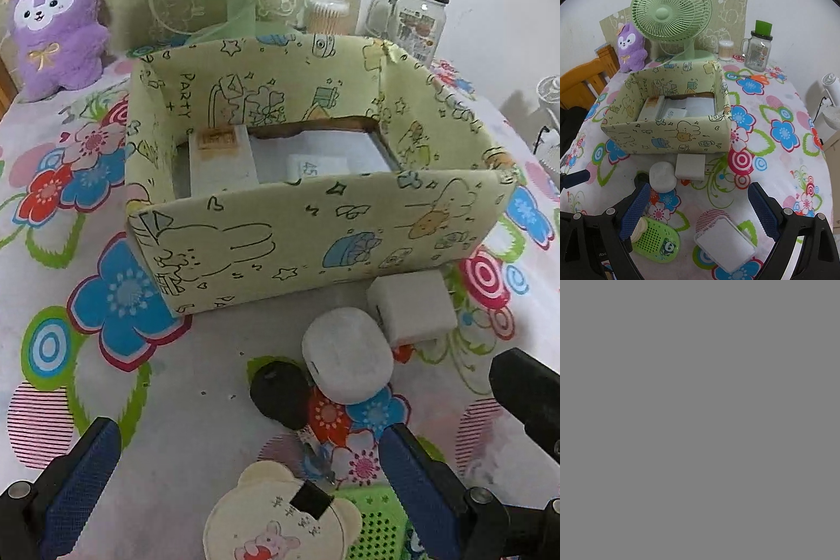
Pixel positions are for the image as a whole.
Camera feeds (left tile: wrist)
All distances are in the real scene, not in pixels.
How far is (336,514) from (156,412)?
11.2 cm

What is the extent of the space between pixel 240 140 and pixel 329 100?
84mm

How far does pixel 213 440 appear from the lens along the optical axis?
16.0 centimetres

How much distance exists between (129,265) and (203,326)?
6.9 cm

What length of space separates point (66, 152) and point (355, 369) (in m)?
0.318

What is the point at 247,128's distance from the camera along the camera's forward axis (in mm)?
249

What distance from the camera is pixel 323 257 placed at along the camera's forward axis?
16.3 cm

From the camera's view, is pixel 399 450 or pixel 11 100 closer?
pixel 399 450

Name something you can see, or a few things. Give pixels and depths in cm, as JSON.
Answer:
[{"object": "black key fob", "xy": [280, 390], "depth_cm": 17.4}, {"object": "patterned box", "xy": [298, 237], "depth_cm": 14.0}, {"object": "white oval case", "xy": [346, 357], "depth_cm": 16.9}, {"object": "white charger block", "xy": [410, 309], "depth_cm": 18.1}, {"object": "green perforated case", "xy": [374, 544], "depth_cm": 13.1}, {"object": "cream bear-shaped disc", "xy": [277, 539], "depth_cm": 12.5}]

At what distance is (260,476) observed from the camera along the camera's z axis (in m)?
0.144

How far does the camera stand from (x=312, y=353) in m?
0.172

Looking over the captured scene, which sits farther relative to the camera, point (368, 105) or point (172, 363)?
point (368, 105)

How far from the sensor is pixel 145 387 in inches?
6.69

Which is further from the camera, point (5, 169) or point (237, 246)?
point (5, 169)

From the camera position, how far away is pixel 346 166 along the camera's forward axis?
8.37 inches

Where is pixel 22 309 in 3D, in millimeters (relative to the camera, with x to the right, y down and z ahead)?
(-183, 14, 185)

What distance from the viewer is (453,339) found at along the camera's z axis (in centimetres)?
20.0

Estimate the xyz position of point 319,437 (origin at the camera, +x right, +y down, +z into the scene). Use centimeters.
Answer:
(2.3, 8.5, 16.5)
